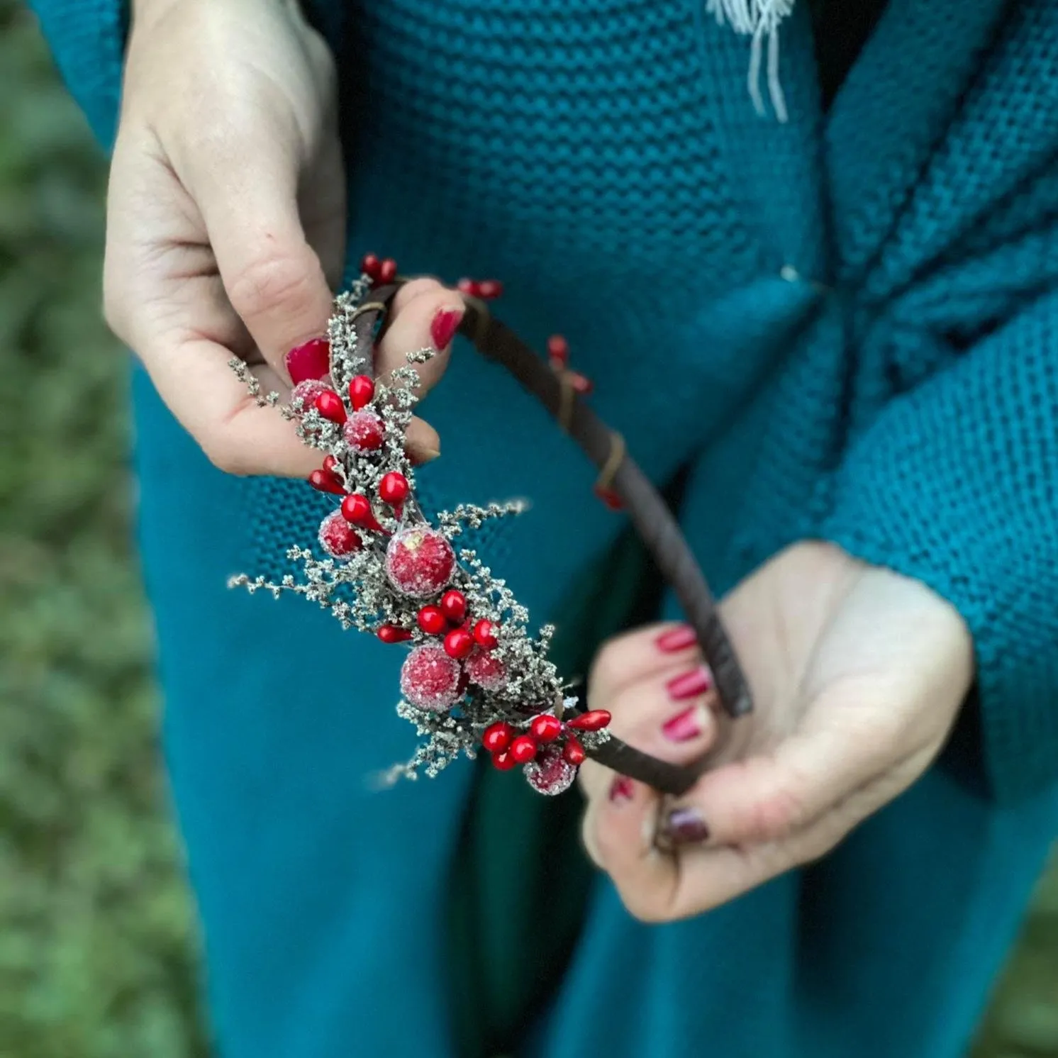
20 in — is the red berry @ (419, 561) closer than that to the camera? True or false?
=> true
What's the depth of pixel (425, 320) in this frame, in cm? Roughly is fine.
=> 49 cm
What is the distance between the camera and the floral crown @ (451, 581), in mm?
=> 444 mm
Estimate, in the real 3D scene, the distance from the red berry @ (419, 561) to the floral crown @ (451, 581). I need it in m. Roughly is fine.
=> 0.02 m
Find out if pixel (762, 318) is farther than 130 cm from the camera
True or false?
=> false
